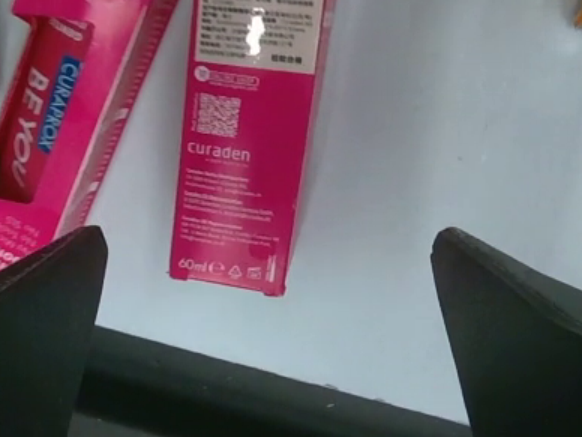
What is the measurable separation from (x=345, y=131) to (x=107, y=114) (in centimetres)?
7.9

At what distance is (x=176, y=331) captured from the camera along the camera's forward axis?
0.235 metres

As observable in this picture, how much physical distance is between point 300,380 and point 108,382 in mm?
82

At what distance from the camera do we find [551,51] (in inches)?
7.34

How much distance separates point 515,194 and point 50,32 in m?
0.161

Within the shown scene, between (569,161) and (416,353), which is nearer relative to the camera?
(569,161)

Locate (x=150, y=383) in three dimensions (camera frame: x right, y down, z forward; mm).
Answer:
(-59, 69, 250)

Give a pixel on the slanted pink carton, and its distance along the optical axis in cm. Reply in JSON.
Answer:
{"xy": [72, 68], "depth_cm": 17.1}

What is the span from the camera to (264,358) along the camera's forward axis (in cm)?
23.6

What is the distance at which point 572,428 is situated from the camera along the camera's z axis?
0.085 metres

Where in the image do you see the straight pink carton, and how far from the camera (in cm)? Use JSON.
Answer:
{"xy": [263, 38], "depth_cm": 15.9}

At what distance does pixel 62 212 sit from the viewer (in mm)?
185

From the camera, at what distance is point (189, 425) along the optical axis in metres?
0.252

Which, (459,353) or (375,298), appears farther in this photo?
(375,298)

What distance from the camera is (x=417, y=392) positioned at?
0.773 feet

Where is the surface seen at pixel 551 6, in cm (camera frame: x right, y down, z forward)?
(8.2, -6.7, 18.2)

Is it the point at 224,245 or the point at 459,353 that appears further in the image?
the point at 224,245

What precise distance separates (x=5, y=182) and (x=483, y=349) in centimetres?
16.2

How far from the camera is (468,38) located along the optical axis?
0.613 ft
